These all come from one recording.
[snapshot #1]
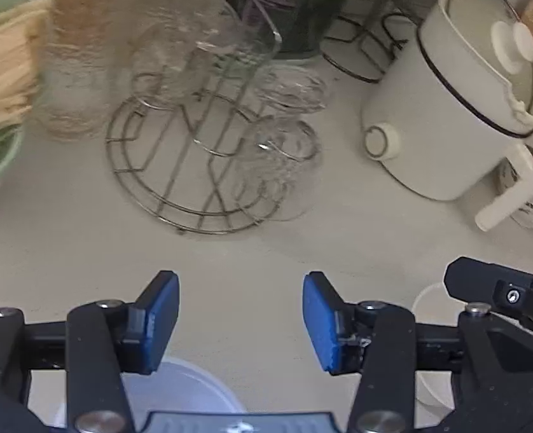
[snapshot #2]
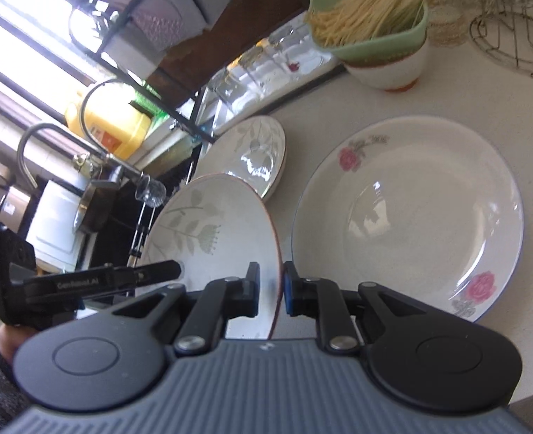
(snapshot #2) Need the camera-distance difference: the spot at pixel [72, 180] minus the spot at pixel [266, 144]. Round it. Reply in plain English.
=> The camera's distance to the spot at pixel [72, 180] is greater than its distance to the spot at pixel [266, 144] by 61 cm.
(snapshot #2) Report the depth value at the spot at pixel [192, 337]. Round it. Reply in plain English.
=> In camera coordinates, the spot at pixel [192, 337] has a depth of 6 cm.
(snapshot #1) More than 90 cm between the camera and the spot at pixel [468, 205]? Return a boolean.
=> false
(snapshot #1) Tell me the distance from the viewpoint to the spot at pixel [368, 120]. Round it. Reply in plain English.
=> The spot at pixel [368, 120] sits 53 cm from the camera.
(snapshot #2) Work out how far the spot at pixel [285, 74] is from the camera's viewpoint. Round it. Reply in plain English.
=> The camera depth at the spot at pixel [285, 74] is 40 cm.
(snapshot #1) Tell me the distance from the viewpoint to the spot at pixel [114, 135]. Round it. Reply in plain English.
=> The z-distance from the camera to the spot at pixel [114, 135] is 41 cm.
